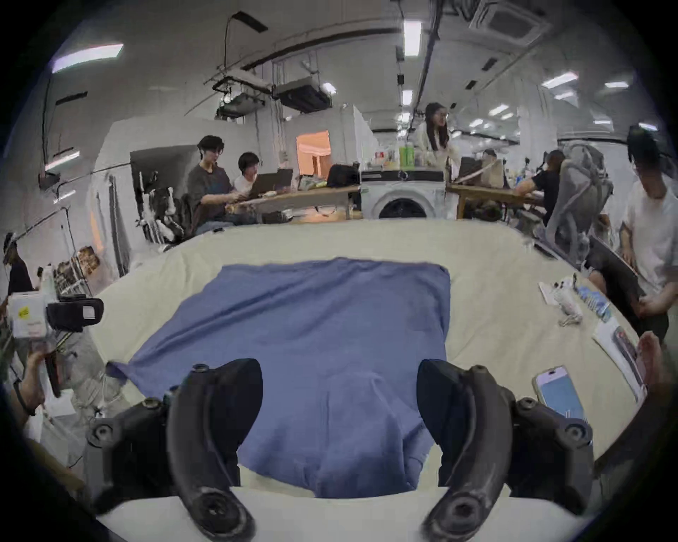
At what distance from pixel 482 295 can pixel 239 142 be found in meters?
6.72

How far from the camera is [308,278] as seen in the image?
1.500ft

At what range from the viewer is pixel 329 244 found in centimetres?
73.0

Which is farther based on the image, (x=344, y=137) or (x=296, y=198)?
(x=344, y=137)

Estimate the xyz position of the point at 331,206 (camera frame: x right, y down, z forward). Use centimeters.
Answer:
(-5.5, -47.7, 143.2)

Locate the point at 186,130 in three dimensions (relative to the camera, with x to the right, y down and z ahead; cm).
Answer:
(-361.7, -334.8, 306.4)

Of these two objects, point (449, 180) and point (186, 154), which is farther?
point (186, 154)

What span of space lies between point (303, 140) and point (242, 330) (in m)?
6.84

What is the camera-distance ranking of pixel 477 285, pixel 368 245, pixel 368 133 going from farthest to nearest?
1. pixel 368 133
2. pixel 368 245
3. pixel 477 285

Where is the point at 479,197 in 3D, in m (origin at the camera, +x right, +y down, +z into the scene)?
(0.971, -0.509, 1.113)

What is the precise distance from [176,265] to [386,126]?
8.49 metres

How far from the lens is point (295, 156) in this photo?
5802 mm

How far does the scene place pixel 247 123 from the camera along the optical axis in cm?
483.4

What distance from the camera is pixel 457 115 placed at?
532.6 cm

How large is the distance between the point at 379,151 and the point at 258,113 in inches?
226.93

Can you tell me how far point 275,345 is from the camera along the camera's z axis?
28.9 cm

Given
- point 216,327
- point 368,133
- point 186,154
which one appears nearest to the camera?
point 216,327

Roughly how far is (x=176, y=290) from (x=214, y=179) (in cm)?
149.4

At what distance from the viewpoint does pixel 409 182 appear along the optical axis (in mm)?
1211

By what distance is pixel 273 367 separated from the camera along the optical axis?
0.819 feet

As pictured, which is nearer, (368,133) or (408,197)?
(408,197)

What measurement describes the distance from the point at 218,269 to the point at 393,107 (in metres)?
8.70

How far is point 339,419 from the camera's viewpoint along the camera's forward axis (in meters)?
0.18
